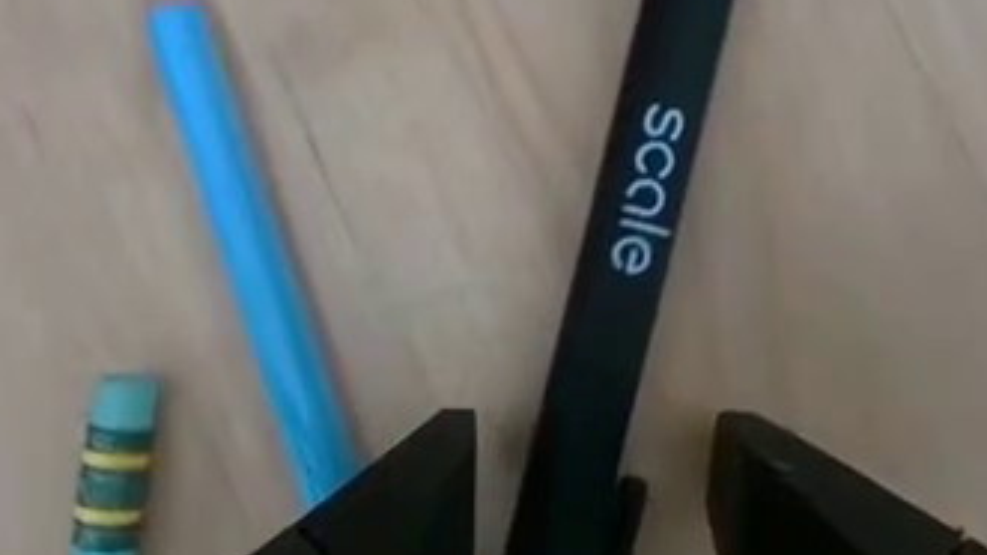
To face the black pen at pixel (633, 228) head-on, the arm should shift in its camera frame up.
